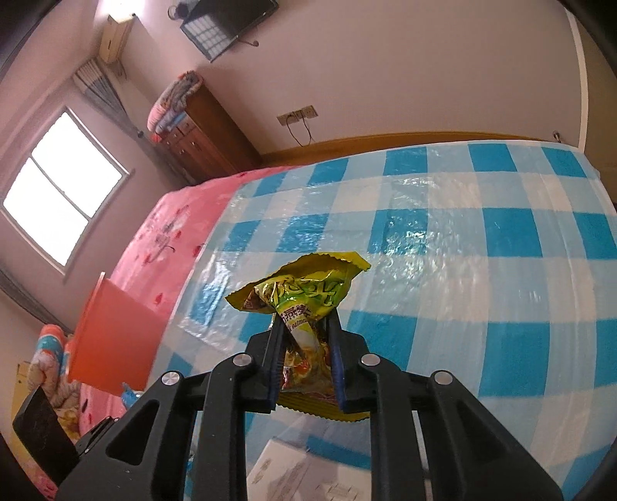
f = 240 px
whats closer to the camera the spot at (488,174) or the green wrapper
The green wrapper, by the look of it.

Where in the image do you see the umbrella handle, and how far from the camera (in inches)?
I don't see any umbrella handle in this image.

